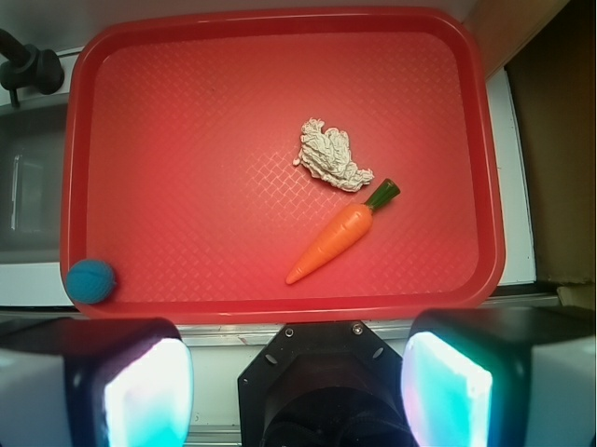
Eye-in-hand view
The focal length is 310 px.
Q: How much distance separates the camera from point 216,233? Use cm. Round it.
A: About 29 centimetres
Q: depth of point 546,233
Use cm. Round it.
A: About 27 centimetres
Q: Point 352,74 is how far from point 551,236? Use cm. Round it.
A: About 24 centimetres
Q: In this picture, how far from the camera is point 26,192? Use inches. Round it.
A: About 12 inches
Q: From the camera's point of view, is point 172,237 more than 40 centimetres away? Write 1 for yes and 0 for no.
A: 0
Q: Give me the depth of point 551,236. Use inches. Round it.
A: About 10 inches
